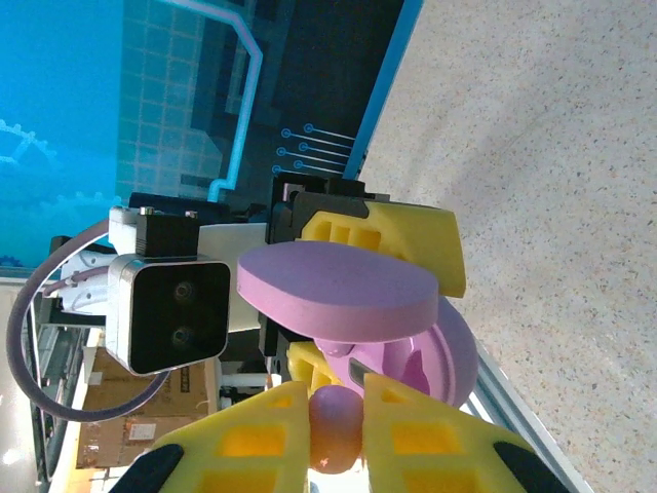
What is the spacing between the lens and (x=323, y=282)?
0.379 feet

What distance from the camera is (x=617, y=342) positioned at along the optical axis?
302mm

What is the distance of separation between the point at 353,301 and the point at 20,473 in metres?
3.34

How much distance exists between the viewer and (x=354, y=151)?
2.571 feet

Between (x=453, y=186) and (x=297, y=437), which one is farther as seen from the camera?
(x=453, y=186)

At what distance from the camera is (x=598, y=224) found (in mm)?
324

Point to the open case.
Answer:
(431, 359)

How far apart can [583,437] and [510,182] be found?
0.24 meters

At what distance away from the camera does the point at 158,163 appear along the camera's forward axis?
0.71 m

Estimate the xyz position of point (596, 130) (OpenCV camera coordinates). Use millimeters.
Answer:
(224, -100, 333)

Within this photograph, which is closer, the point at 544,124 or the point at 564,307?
the point at 564,307

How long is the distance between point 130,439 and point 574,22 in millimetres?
2144

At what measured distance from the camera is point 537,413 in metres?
0.36

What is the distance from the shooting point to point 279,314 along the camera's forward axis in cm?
11.2

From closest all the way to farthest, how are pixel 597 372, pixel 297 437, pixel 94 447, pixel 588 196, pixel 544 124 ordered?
pixel 297 437
pixel 597 372
pixel 588 196
pixel 544 124
pixel 94 447

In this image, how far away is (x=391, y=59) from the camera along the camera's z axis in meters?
0.69

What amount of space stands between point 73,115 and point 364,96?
1.609 ft

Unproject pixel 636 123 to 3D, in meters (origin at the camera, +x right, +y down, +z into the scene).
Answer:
(0.236, -0.097, 0.305)
